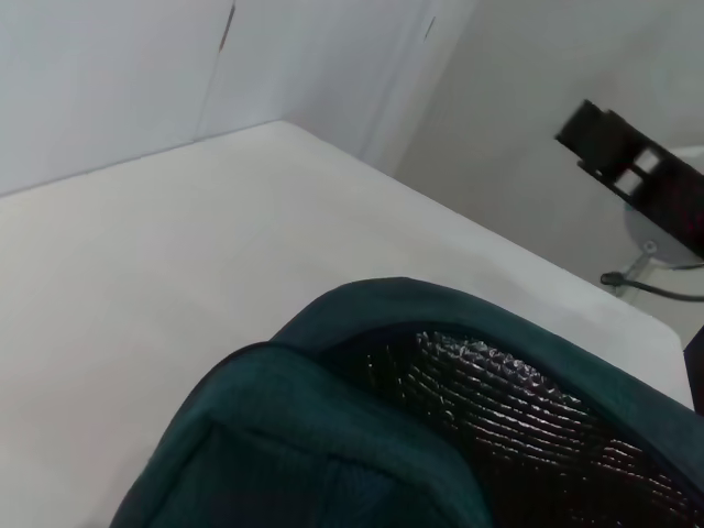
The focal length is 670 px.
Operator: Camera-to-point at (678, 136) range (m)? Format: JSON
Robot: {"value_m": 1.66}
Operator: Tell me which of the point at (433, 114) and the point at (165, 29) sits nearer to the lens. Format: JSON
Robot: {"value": "point at (165, 29)"}
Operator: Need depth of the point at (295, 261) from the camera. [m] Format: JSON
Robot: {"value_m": 0.62}
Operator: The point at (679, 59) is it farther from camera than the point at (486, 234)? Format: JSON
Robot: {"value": true}
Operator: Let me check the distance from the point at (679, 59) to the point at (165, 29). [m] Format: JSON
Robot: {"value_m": 1.42}
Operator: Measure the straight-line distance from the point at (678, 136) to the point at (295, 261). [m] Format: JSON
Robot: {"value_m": 1.39}
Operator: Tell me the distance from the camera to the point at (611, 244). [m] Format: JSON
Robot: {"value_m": 1.80}
